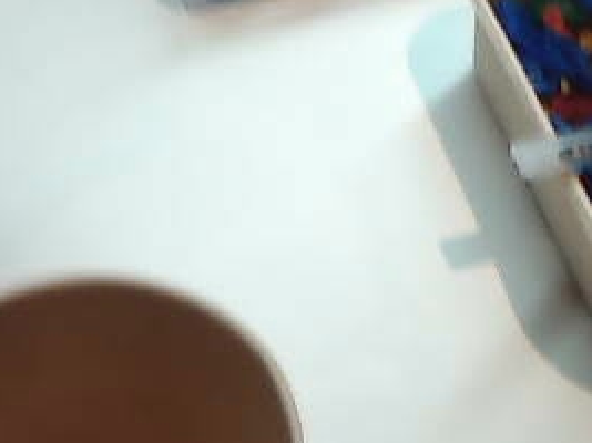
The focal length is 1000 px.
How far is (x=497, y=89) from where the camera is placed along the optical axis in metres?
0.360

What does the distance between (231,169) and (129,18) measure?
0.079 meters

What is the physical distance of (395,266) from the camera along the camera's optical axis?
337 millimetres

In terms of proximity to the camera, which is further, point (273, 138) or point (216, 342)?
point (273, 138)

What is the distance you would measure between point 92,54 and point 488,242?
15.7cm

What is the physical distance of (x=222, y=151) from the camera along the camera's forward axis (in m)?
0.356

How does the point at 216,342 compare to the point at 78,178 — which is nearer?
the point at 216,342

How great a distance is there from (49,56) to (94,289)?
180 mm

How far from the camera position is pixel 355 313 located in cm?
32.5

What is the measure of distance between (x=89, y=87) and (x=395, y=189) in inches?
4.40

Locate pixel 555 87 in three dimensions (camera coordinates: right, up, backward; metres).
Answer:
(0.093, 0.048, -0.353)

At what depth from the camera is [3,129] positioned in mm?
350

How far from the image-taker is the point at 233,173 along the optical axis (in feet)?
1.154

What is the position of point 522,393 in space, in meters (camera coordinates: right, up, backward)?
(0.070, -0.054, -0.315)

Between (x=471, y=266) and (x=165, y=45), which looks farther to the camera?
(x=165, y=45)

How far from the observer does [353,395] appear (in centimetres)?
30.8

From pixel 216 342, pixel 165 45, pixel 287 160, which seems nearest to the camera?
pixel 216 342

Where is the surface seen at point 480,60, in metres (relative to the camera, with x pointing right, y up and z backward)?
(0.070, 0.061, -0.379)

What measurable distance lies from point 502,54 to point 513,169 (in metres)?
0.052

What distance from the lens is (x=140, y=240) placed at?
0.331 m

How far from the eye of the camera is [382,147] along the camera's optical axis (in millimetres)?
368

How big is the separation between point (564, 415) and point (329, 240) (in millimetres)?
94

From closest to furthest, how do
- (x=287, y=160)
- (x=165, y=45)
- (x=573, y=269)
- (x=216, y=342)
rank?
(x=216, y=342) → (x=573, y=269) → (x=287, y=160) → (x=165, y=45)
